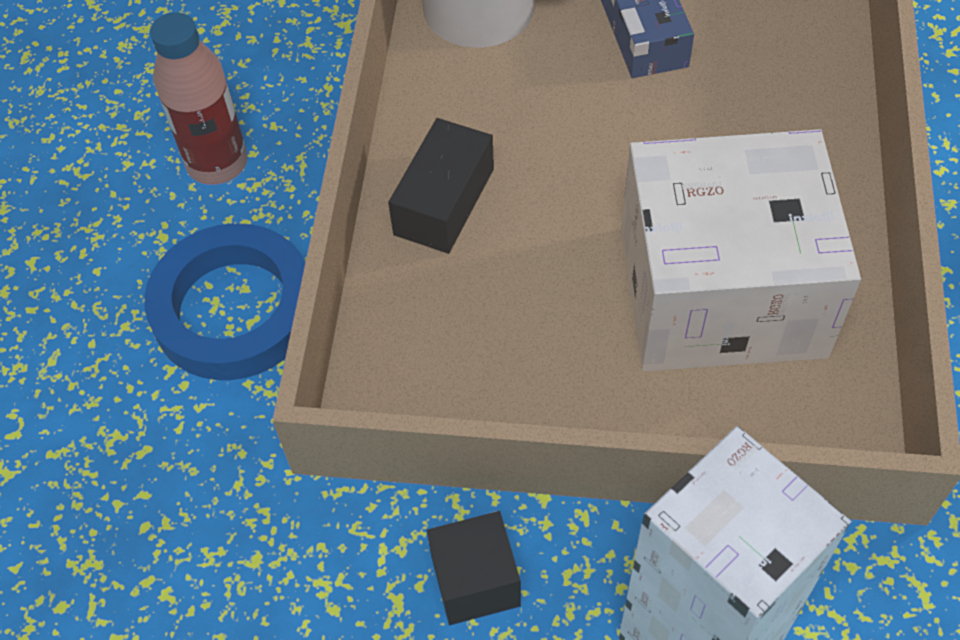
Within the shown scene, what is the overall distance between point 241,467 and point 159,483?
53 millimetres

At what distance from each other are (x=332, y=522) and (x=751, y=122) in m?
0.434

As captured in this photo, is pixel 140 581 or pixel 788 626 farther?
pixel 140 581

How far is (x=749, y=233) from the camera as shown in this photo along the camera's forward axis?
0.777 m

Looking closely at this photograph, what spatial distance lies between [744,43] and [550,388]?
34.5 centimetres

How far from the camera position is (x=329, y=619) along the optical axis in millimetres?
761

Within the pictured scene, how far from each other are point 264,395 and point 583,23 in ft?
1.316

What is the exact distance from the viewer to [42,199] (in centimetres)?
93.5

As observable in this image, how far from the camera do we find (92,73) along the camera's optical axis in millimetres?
999

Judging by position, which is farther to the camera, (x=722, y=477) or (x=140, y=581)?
(x=140, y=581)

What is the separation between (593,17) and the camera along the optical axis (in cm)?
101.0

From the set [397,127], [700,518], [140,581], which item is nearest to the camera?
[700,518]

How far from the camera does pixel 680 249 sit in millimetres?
773

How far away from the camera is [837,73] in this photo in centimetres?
97.1

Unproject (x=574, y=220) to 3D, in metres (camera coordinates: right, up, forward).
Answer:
(0.068, 0.072, 0.906)

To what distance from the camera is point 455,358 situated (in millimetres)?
849

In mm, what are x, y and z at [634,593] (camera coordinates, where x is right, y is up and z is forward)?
(82, -145, 670)
